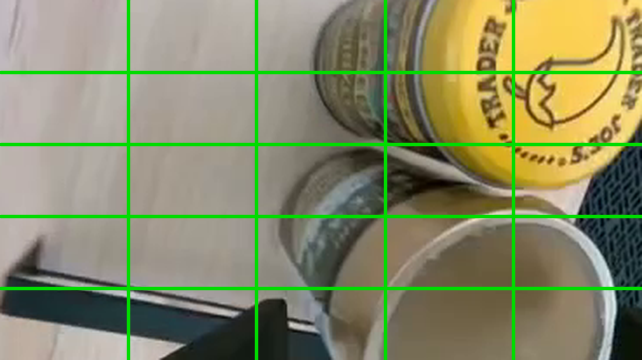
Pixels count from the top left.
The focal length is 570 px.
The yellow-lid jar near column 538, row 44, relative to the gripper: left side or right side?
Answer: Right
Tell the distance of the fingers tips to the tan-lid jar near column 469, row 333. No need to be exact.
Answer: 1cm
